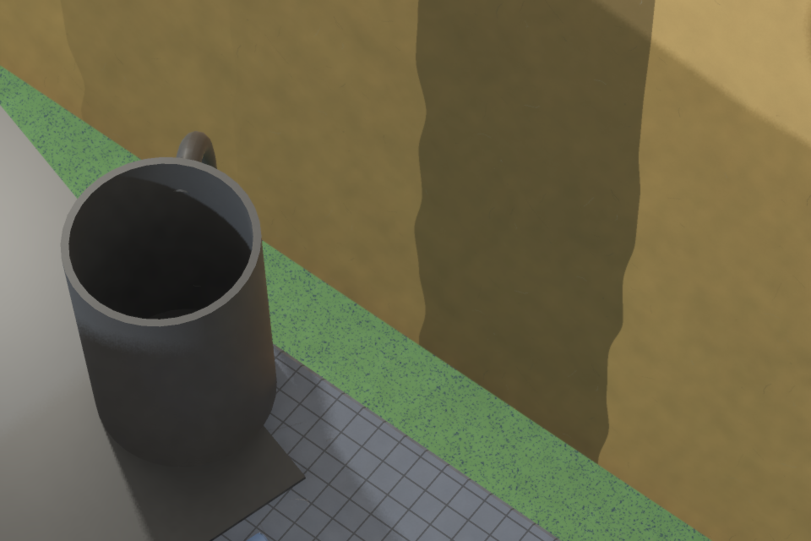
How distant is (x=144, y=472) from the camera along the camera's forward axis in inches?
39.46

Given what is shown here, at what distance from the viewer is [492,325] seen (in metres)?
1.72

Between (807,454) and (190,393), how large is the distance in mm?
697

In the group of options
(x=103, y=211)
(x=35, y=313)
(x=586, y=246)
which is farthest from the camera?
(x=586, y=246)

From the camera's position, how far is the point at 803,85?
1.29 meters

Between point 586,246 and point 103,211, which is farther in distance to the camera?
point 586,246

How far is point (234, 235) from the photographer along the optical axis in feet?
3.19

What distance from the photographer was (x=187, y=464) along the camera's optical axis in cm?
100.2

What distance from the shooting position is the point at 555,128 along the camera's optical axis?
148.2 centimetres

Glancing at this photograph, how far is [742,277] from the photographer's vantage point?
146.4cm

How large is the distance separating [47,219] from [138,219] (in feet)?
0.34

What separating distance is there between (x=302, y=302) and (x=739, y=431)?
384mm

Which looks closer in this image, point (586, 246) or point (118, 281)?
point (118, 281)

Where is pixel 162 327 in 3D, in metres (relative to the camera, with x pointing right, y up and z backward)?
(-0.088, -0.021, -0.911)

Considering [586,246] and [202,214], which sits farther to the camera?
[586,246]

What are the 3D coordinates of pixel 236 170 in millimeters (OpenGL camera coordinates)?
(-122, 72, -1813)

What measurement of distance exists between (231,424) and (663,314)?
61.4 cm

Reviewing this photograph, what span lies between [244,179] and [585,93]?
0.44m

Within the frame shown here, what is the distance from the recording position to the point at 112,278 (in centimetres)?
99.4

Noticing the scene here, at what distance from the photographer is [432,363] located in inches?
71.43

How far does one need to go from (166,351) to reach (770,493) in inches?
30.97

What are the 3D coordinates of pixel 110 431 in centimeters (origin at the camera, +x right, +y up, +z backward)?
(-11.8, -6.4, -100.7)

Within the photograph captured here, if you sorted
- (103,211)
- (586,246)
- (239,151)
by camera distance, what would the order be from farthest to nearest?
(239,151) > (586,246) > (103,211)
